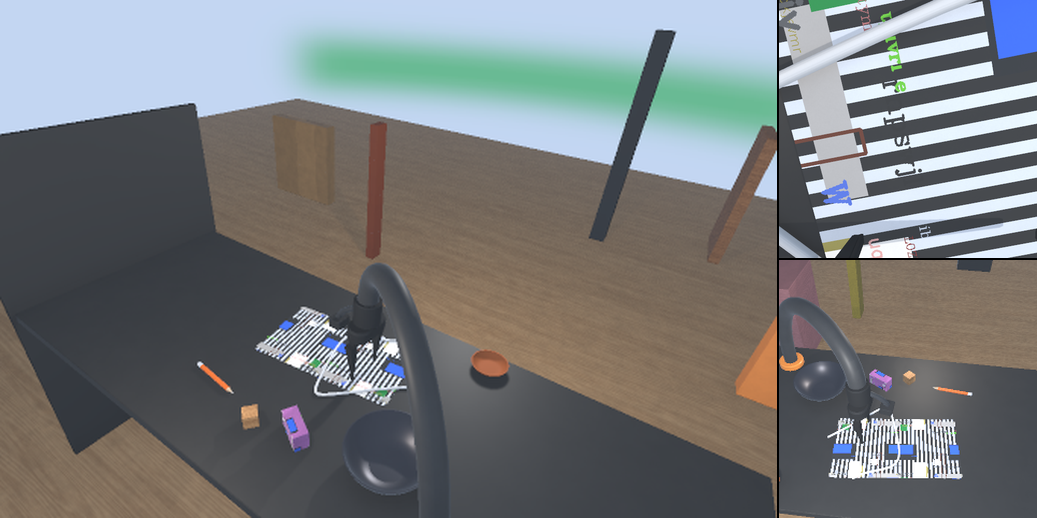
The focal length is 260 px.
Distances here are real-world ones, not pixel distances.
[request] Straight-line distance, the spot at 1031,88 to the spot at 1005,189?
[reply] 50 millimetres.
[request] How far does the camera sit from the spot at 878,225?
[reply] 135 millimetres.
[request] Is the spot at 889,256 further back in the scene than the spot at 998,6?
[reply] Yes.
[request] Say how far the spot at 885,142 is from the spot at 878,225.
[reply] 43 millimetres.
